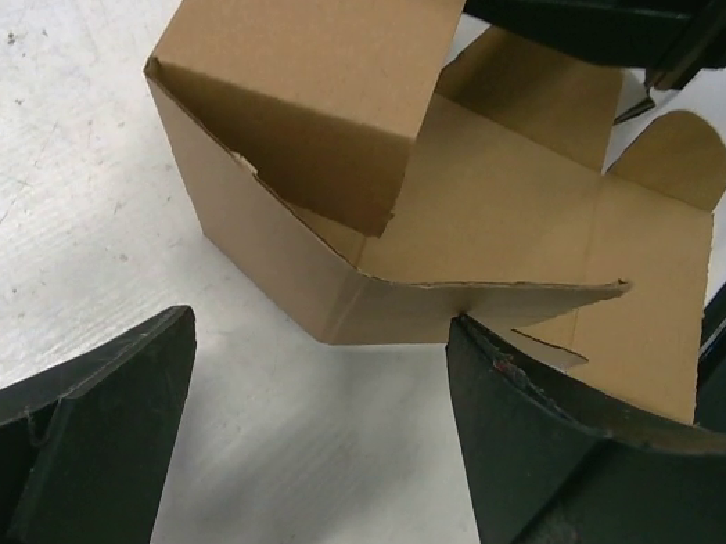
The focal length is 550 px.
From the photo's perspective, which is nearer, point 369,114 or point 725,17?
point 369,114

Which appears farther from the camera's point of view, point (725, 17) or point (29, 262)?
point (29, 262)

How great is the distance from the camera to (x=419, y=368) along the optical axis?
21.8 cm

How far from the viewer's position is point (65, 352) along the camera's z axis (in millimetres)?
179

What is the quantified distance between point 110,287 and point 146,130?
2.55 inches

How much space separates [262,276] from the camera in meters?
0.181

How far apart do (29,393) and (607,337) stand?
0.720 feet

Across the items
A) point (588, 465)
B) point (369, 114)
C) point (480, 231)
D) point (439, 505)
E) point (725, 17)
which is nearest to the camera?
point (588, 465)

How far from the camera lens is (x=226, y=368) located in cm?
19.4

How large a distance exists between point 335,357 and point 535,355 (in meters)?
0.084

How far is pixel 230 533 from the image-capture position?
7.08 inches

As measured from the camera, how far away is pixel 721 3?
0.417ft

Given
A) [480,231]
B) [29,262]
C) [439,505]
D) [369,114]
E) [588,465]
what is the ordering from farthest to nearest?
[480,231], [439,505], [29,262], [369,114], [588,465]

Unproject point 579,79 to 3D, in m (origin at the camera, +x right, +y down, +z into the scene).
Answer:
(0.093, -0.083, 0.236)

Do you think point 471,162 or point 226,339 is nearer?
point 226,339

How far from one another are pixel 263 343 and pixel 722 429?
0.213 metres

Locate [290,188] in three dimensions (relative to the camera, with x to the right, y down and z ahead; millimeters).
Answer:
(-20, -22, 145)

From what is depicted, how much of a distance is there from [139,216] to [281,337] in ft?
0.230

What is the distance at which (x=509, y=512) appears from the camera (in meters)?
0.095

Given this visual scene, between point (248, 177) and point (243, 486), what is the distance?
0.382 ft

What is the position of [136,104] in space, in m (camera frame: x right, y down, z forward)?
(-0.091, -0.067, 0.211)

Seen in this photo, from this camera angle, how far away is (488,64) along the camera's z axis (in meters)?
0.234

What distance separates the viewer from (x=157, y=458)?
12.0cm
